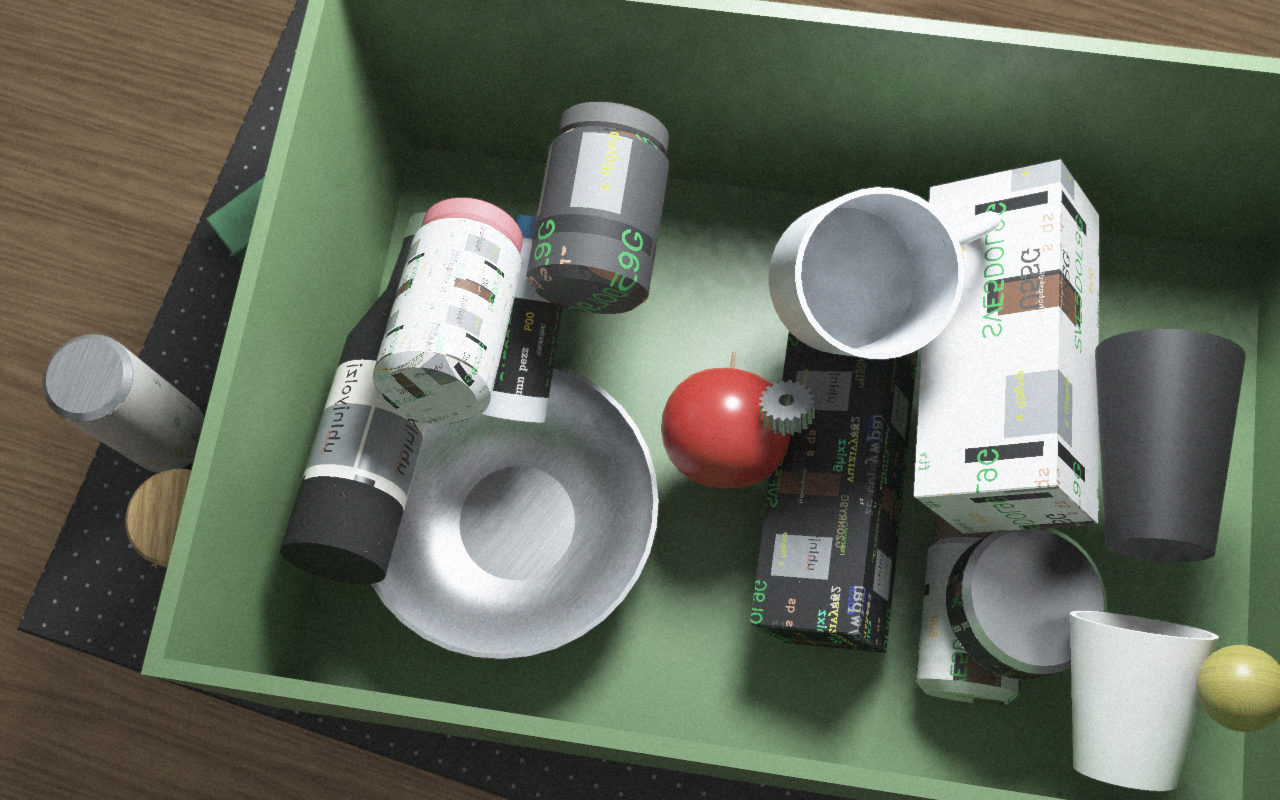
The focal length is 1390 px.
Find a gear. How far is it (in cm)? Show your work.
Pixel: (787, 407)
Edge pixels: (760, 408), (814, 408)
Size in pixels = 814 - 760 = 54 px
Real size ≈ 3.0 cm
Distance = focal length * real size / size in pixels = 1390 * 3.0 / 54 = 77.2 cm
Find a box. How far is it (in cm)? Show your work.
Pixel: (837, 504)
Edge pixels: (768, 485), (901, 501)
Size in pixels = sqrt((901 - 768)^2 + (501 - 485)^2) = 134 px
Real size ≈ 8.5 cm
Distance = focal length * real size / size in pixels = 1390 * 8.5 / 134 = 88.2 cm
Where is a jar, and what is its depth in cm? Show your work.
Pixel: (600, 209)
Edge pixels: (583, 311), (616, 103)
Size in pixels = sqrt((616 - 583)^2 + (311 - 103)^2) = 211 px
Real size ≈ 12.0 cm
Distance = focal length * real size / size in pixels = 1390 * 12.0 / 211 = 79.1 cm
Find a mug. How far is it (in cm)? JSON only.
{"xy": [871, 273], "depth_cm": 82.2}
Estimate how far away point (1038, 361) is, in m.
0.74
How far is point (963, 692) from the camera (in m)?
0.81
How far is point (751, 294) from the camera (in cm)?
93.7
